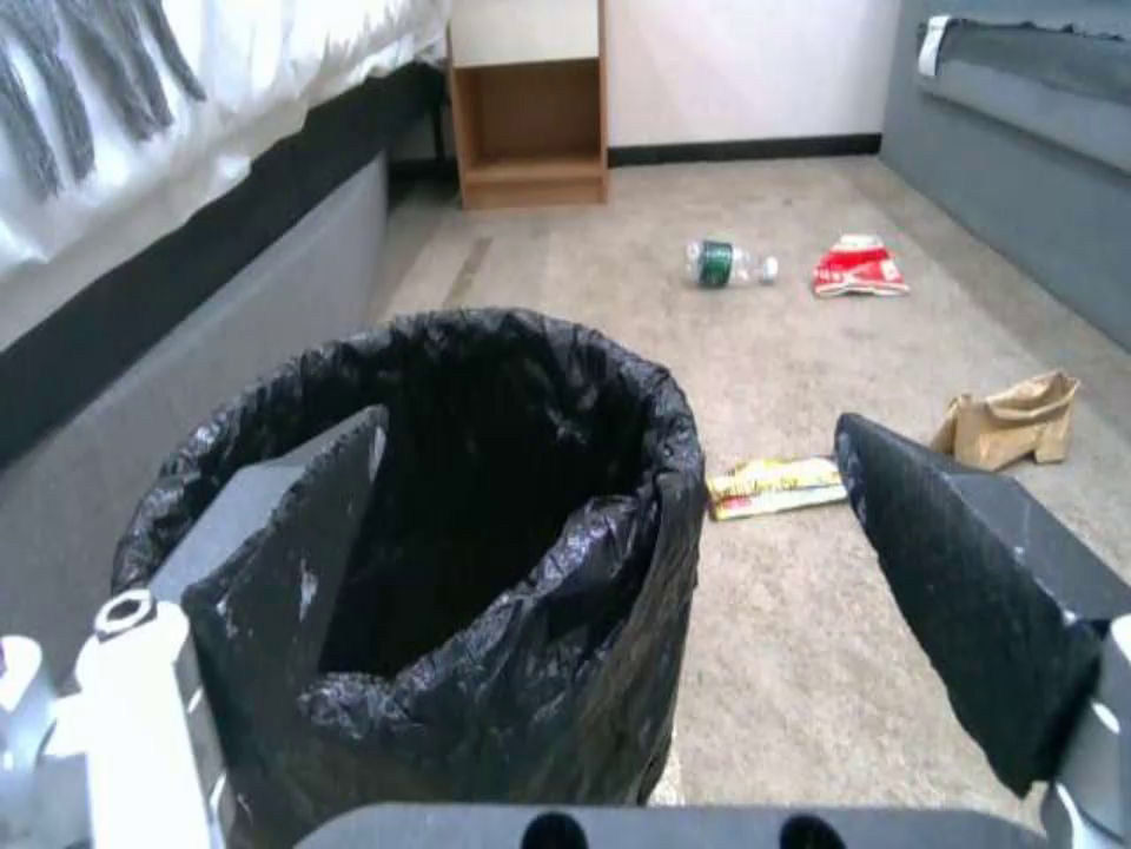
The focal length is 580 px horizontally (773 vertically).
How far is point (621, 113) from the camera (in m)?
1.743
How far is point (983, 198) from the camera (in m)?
1.167
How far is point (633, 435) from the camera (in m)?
0.327
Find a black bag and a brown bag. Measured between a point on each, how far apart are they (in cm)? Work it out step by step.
Black bag: pixel (493, 656), depth ≈ 19.7 cm
Brown bag: pixel (1023, 420), depth ≈ 67.8 cm
Offset in the image plane ≈ 56.9 cm
Depth offset = 67.8 − 19.7 = 48.1 cm
Straight-line distance = √(offset in the image plane² + depth offset²) = √(56.9² + 48.1²) = 74.5 cm
